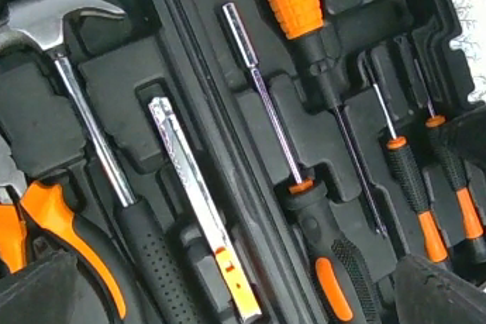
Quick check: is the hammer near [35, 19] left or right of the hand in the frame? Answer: left
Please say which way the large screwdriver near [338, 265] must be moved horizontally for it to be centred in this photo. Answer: left
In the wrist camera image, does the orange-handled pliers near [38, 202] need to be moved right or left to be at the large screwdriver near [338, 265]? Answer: right
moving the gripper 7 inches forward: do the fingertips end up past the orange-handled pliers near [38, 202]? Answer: Yes.
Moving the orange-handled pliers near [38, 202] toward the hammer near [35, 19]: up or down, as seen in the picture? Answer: up
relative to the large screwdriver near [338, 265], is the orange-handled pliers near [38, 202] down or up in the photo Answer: up
